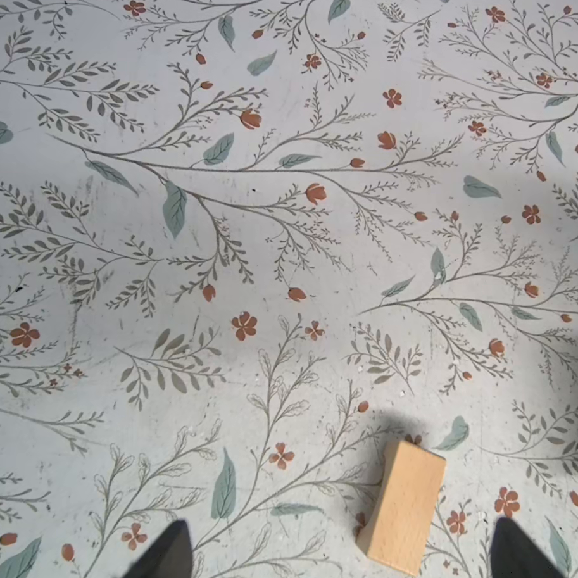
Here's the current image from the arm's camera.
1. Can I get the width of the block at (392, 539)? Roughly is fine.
0.03 m
